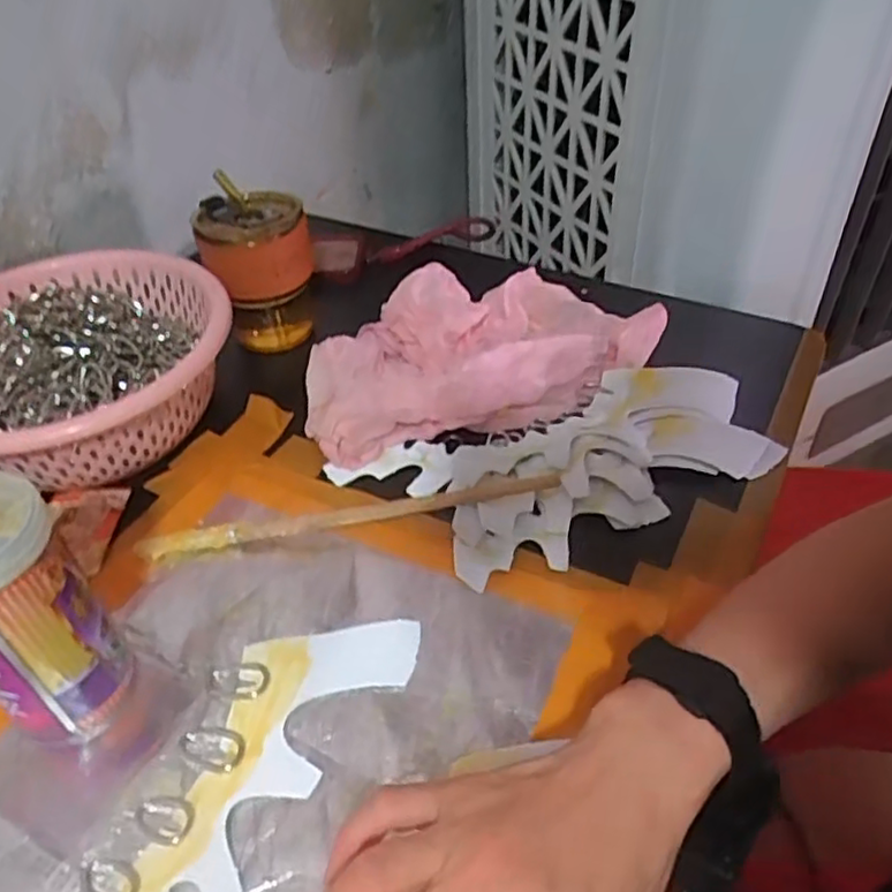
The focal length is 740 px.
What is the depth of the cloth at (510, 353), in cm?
55.7
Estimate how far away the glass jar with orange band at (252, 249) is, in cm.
59.7
